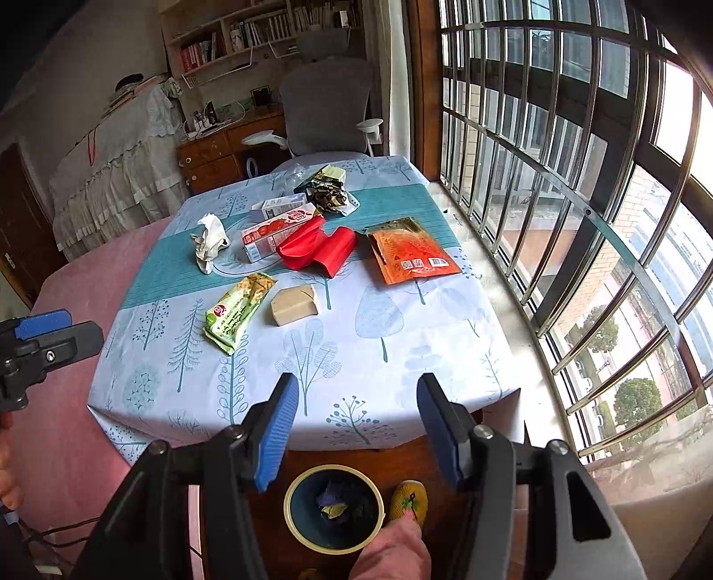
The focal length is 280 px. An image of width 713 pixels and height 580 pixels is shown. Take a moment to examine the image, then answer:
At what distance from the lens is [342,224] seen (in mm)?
466

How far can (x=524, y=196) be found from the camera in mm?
688

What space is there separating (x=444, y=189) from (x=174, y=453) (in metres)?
1.358

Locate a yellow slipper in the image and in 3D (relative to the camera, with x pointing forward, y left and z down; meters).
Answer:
(408, 500), at (0.628, -0.145, 0.551)

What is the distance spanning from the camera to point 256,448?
70mm

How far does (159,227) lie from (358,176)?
854 millimetres

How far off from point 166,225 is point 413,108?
1.175 m

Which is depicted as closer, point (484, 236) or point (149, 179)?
point (484, 236)

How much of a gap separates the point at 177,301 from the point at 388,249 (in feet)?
1.173

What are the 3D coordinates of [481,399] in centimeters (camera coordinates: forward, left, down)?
(25.6, -13.1, 9.7)

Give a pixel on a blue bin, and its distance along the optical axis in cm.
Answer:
[334,467], 57.3 cm

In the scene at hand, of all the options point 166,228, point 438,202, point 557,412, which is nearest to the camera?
point 557,412

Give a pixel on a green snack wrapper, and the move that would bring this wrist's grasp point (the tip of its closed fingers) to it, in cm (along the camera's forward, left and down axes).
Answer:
(236, 312), offset (21.2, 16.3, -2.9)

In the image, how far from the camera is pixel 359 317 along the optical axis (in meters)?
0.334

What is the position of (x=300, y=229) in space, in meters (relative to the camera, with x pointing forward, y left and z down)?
(0.386, 0.084, -0.114)

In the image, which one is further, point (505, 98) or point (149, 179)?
point (149, 179)

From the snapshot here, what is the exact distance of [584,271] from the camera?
0.433 metres

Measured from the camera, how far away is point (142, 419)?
0.878 ft

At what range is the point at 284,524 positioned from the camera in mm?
659

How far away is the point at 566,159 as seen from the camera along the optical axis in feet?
1.330
